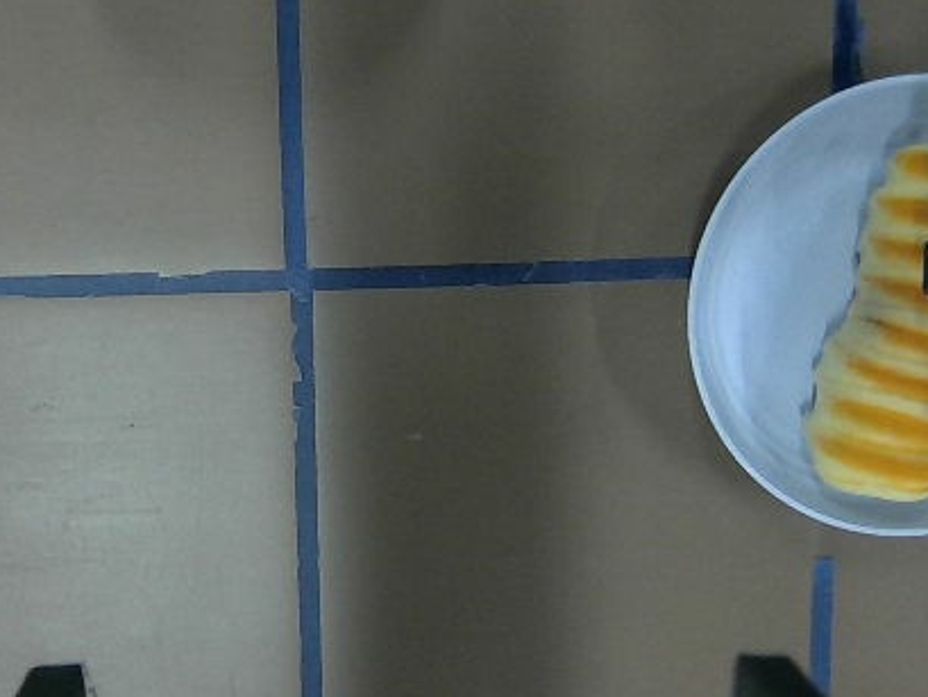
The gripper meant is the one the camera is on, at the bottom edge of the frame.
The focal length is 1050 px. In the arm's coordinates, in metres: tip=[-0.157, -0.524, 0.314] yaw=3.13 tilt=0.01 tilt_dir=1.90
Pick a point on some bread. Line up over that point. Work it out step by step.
Bread: at (897, 378)
Where the gripper would land: (347, 350)
Offset right in the picture ≈ 0.229 m
Offset up in the picture ≈ -0.007 m
Picture right, in the arm's axes = (cos(yaw), sin(yaw)) = (cos(3.13), sin(3.13)) = (-1.000, 0.012)
Picture up, in the arm's axes = (-sin(yaw), cos(yaw)) = (-0.012, -1.000)
Move = offset right × picture right + offset up × picture up = 0.229 × (-1.000, 0.012) + (-0.007) × (-0.012, -1.000) = (-0.229, 0.010) m
New position = tip + move = (-0.157, -0.524) + (-0.229, 0.010) = (-0.386, -0.514) m
Length of the move = √((-0.229)² + 0.010²) = 0.229 m
Lined up to begin with (within 0.02 m)? 0.229 ≥ 0.02, so no
